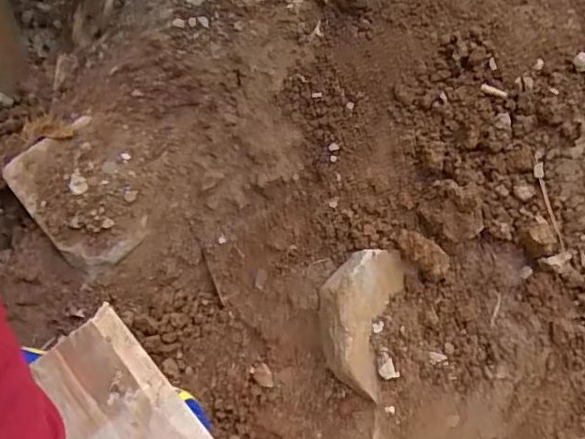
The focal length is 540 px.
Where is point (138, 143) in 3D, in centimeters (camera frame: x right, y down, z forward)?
(-22.0, -10.9, 76.0)

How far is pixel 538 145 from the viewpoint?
24.30 inches

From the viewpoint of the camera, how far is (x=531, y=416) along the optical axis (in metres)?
0.566

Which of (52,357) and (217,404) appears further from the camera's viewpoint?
(217,404)

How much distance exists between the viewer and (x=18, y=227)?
30.80 inches

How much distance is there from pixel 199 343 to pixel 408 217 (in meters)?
0.291

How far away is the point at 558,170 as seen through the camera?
0.613 metres

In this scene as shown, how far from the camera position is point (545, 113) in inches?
24.24

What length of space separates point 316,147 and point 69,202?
330 millimetres

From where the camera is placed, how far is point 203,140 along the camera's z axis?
2.417 feet

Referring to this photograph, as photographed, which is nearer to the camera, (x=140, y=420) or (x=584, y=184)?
(x=140, y=420)

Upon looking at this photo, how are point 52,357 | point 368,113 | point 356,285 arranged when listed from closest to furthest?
point 52,357
point 356,285
point 368,113

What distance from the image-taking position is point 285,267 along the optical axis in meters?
0.659

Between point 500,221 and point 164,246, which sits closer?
point 500,221

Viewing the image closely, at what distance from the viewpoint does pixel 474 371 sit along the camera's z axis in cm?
57.1

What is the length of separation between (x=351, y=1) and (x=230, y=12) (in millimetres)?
189

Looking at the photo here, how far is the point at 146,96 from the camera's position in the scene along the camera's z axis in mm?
776

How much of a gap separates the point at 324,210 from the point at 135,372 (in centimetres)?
28.9

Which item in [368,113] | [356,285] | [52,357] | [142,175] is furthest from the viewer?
[142,175]

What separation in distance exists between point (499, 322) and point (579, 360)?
0.082 meters

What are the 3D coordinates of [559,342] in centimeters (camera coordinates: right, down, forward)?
(27.3, 12.5, 57.2)

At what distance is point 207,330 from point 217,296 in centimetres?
4.5

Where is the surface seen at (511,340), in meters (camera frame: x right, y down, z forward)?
(0.229, 0.126, 0.583)
